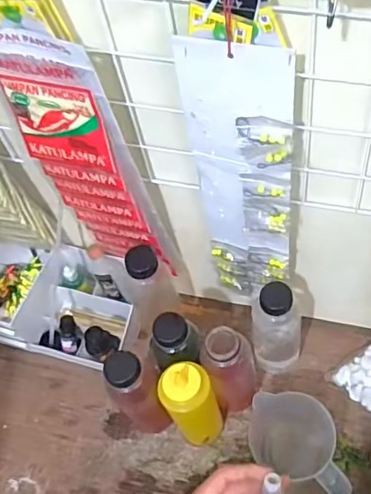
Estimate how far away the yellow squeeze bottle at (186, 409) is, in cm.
66.7
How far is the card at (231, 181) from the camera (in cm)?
56.8
